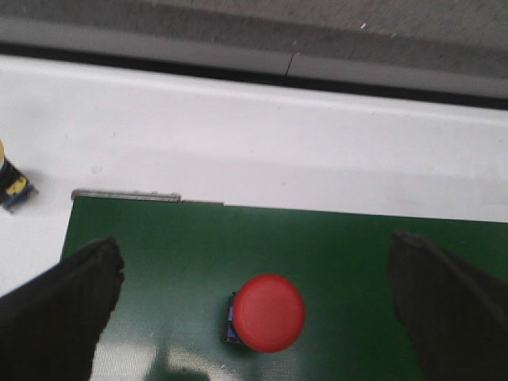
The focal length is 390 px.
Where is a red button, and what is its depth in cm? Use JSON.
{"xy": [268, 309], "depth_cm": 18.8}
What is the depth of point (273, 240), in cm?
29.0
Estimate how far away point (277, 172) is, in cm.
38.9
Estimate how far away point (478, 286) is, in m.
0.072
